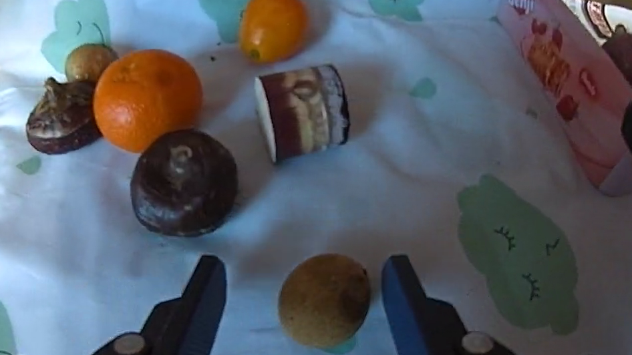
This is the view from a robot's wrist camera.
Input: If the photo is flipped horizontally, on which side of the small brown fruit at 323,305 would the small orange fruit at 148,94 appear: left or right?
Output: Right.
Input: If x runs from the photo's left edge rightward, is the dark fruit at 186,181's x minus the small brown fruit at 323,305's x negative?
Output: Yes.
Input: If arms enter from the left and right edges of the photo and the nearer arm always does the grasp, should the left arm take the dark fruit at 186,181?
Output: Yes.
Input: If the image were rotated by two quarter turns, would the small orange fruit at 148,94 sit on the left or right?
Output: Right.
